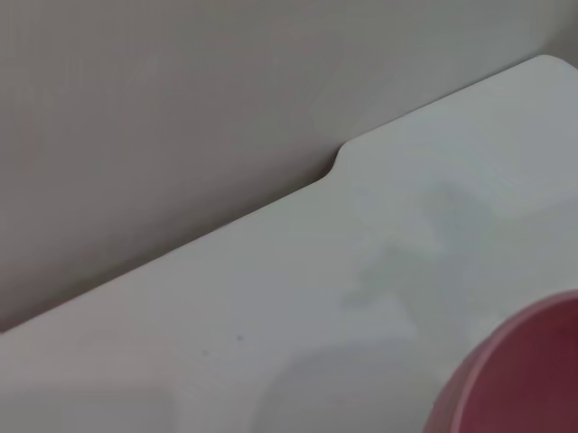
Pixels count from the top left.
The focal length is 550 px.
Based on this photo, what's the distance between point (221, 377) and point (79, 109)? (in inches)
=> The distance is about 6.7 inches.
What's the range from the camera to point (399, 316)? (in inches)
=> Depth: 15.0 inches.
Depth estimate for point (79, 109), please. (in inches)
=> Looks like 11.0 inches.
Which of point (564, 107) and point (466, 160) is at the front, depth-wise?
=> The nearer one is point (466, 160).
If I'm looking through this camera, how far away is point (162, 21)? (in inches)
=> That's 10.8 inches.
How much is the distance from point (142, 196) to point (399, 316)? (in inches)
=> That's roughly 7.6 inches.
Quick one: depth of point (142, 196)? (in inches)
=> 14.2 inches from the camera.
Point (221, 377) — depth? (in inches)
=> 12.9 inches from the camera.
